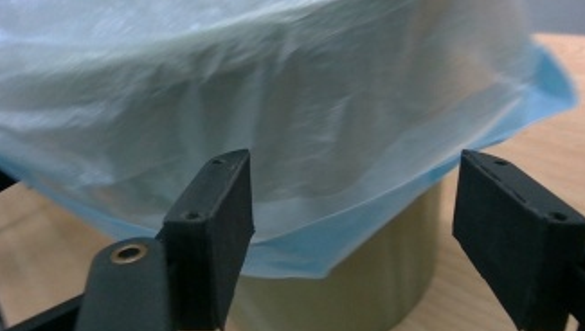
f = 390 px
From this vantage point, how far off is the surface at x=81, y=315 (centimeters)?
6.3cm.

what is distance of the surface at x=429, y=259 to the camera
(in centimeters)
23.5cm.

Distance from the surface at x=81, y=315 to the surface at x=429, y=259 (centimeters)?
21.0cm.

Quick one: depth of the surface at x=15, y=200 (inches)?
18.7in.

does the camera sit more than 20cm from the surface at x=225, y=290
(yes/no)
No.

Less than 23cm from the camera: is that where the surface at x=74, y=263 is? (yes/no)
No.

